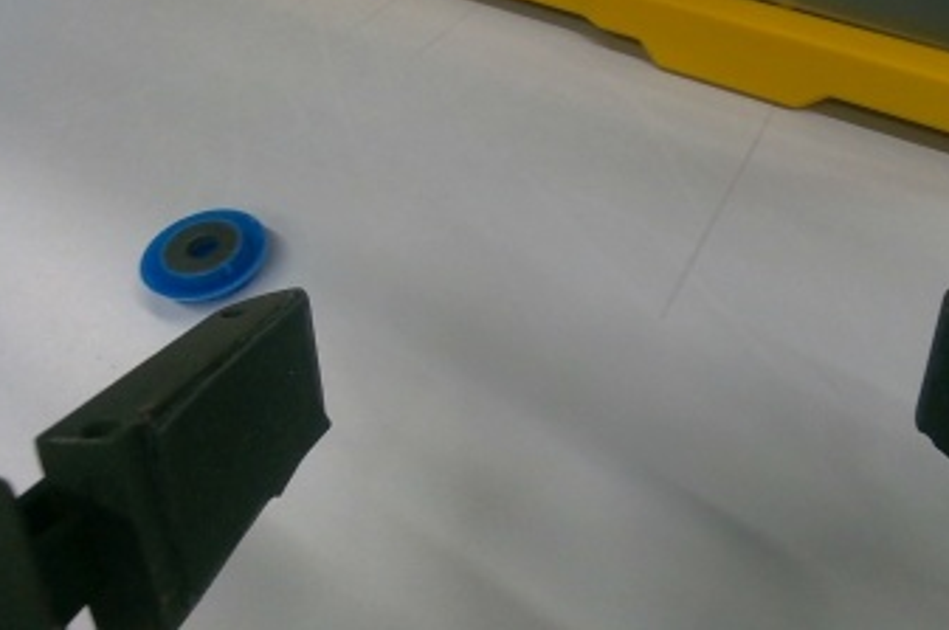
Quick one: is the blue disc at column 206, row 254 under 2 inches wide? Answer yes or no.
yes

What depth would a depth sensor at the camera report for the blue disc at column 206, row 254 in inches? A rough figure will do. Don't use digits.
six inches

